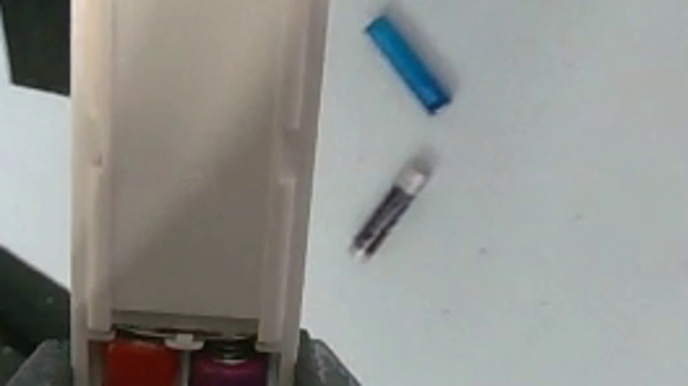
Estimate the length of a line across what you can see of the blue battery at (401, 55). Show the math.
Real span ≈ 4.3 cm
Edge pixels: (373, 21), (442, 106)
Apparent span = √((442 − 373)² + (106 − 21)²) = 109 px
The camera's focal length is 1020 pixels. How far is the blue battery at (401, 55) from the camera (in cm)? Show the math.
Distance = focal length × real span ÷ apparent span = 1020 × 4.3 ÷ 109 = 40.2 cm
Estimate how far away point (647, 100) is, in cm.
35.7
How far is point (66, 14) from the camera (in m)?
0.220
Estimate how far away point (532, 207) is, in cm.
37.7
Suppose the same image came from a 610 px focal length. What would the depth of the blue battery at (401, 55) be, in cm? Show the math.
Distance = focal length × real span ÷ apparent span = 610 × 4.3 ÷ 109 = 24.1 cm
